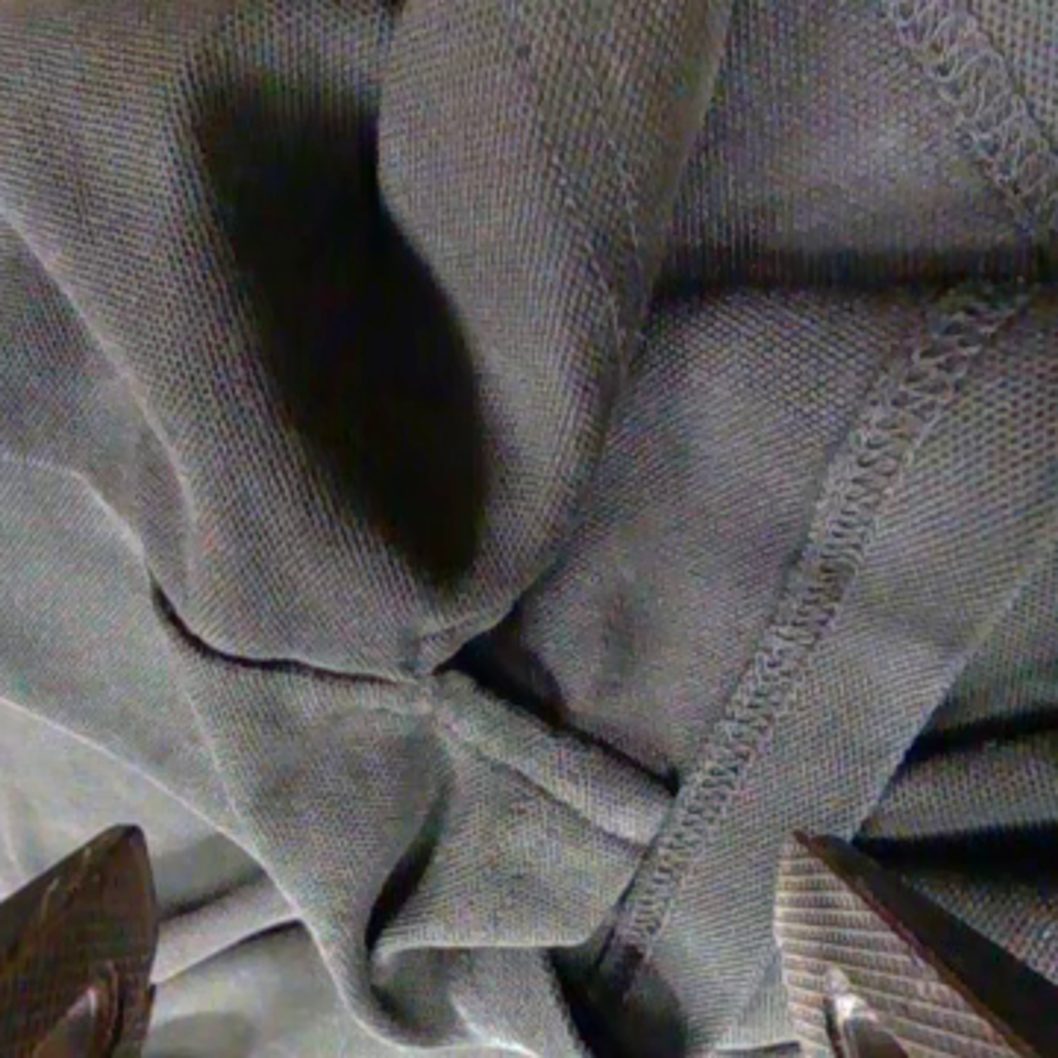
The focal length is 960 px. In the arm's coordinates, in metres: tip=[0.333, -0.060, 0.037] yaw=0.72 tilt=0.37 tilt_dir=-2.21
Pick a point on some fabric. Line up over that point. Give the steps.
Fabric: at (474, 454)
Where the gripper would land: (595, 652)
Error right in the picture: about -0.015 m
Error up in the picture: about 0.029 m
Picture right, in the arm's axes = (cos(yaw), sin(yaw)) = (cos(0.72), sin(0.72)) = (0.752, 0.659)
Picture up, in the arm's axes = (-sin(yaw), cos(yaw)) = (-0.659, 0.752)
Move = error right * picture right + error up * picture up = -0.015 * (0.752, 0.659) + 0.029 * (-0.659, 0.752) = (-0.030, 0.012) m
New position = tip + move = (0.333, -0.060) + (-0.030, 0.012) = (0.303, -0.048) m
Length of the move = sqrt((-0.030)^2 + 0.012^2) = 0.032 m
Lined up before moving (within 0.02 m)? 0.032 >= 0.02, so no
